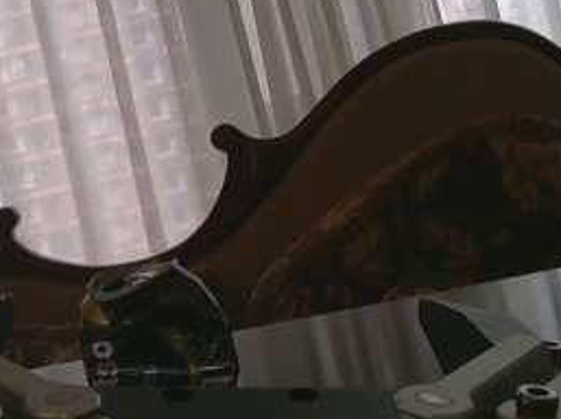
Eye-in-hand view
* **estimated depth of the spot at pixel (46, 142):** 2.50 m
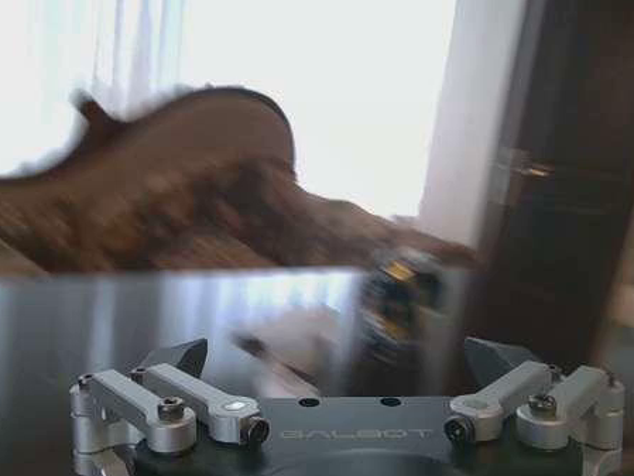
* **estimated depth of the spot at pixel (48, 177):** 1.65 m
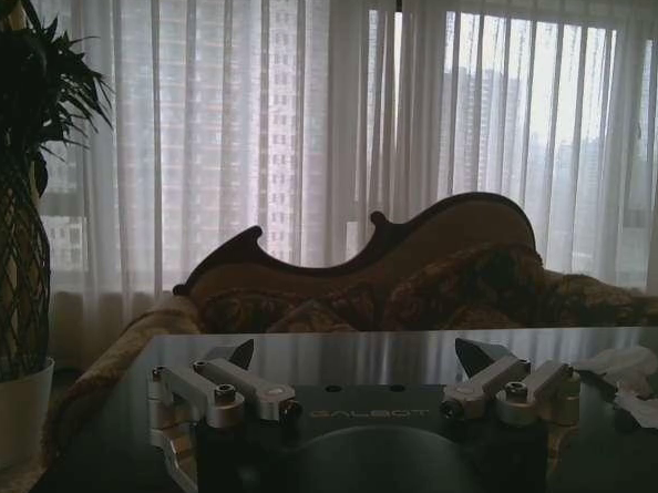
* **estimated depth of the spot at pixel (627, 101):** 2.81 m
